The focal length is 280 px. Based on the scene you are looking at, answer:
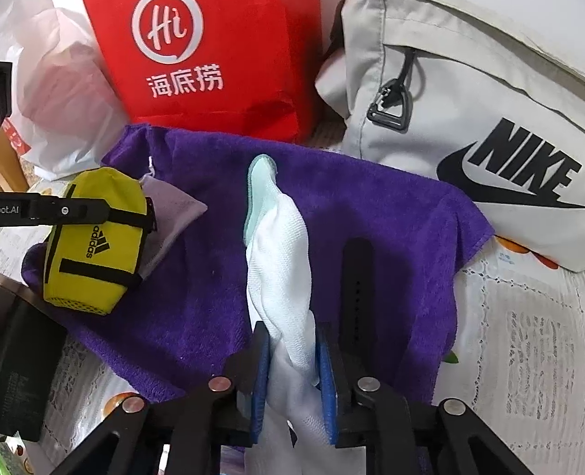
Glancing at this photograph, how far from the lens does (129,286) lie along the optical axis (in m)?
0.176

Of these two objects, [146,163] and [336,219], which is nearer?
[336,219]

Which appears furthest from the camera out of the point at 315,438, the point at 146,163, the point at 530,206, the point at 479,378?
the point at 146,163

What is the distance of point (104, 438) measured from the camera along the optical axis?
0.151ft

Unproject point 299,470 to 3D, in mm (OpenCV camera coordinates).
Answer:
(3, 91, 83)

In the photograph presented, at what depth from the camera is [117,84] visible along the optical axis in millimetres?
258

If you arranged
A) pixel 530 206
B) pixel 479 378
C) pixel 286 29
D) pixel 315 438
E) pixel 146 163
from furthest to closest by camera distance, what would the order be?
pixel 146 163
pixel 286 29
pixel 530 206
pixel 479 378
pixel 315 438

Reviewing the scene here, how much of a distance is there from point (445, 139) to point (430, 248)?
0.258 ft

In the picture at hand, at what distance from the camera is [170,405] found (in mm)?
68

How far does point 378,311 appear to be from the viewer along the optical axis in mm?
168

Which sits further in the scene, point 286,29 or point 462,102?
point 286,29

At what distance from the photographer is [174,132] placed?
0.273 m

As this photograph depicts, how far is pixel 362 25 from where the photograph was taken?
169 mm

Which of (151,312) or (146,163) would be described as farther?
(146,163)

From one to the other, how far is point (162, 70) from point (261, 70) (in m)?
0.110

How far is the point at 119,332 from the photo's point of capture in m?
0.166

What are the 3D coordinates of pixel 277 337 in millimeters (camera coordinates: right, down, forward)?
(-6, 39, 106)

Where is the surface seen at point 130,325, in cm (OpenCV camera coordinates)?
(-11.8, 6.1, 17.3)

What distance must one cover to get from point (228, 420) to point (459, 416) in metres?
0.064

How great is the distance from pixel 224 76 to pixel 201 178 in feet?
0.332

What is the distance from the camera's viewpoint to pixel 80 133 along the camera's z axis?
0.274 meters

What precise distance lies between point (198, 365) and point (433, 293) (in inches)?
5.80

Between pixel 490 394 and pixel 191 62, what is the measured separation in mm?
359
